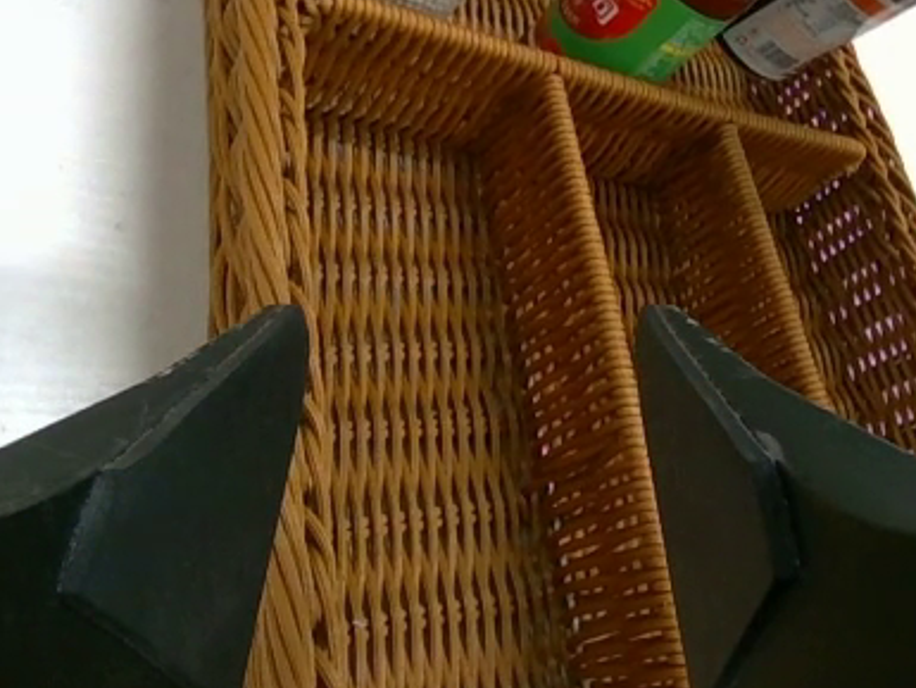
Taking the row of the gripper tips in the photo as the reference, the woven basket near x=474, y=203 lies above it.
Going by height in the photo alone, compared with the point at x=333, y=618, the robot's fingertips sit higher.
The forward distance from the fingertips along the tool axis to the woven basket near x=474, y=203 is 13.5 cm.
